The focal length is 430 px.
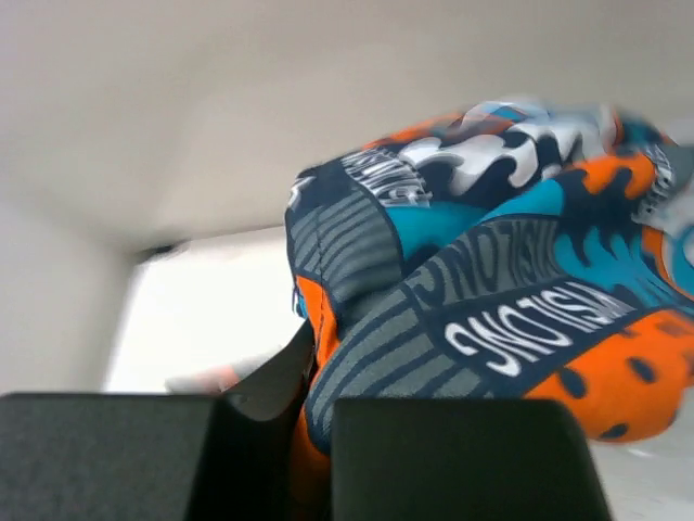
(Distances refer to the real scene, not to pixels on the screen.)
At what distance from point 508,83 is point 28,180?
837 millimetres

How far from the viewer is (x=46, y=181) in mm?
809

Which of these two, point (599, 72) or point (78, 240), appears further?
point (78, 240)

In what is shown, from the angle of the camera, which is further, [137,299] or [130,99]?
[137,299]

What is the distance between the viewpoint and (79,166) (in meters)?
0.76

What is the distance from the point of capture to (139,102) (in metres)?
0.57

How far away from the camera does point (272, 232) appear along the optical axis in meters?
0.85

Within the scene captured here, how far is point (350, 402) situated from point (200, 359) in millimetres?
835

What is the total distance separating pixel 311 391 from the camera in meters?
0.08

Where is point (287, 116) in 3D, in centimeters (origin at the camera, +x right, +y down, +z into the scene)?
(-7.7, -19.6, 55.2)

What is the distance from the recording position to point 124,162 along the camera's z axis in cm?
72.0

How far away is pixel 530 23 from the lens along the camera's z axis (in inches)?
15.01

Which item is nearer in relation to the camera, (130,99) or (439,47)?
(439,47)

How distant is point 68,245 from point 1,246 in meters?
0.12

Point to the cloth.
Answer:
(488, 283)

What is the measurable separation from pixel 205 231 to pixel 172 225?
2.85 inches

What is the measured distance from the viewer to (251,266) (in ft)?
2.77

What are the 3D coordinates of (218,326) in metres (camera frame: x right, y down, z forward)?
(-0.248, 0.114, 0.817)
